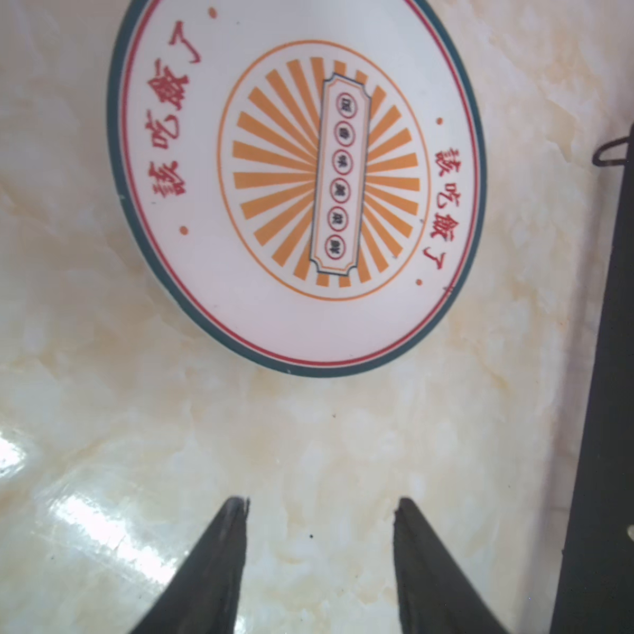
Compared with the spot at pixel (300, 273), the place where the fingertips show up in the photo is lower.
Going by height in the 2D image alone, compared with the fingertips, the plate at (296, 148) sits higher.
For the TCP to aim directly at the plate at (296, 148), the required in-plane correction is 1.0 cm to the left and 7.9 cm up.
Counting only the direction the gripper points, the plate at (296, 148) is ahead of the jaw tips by 11.5 cm.
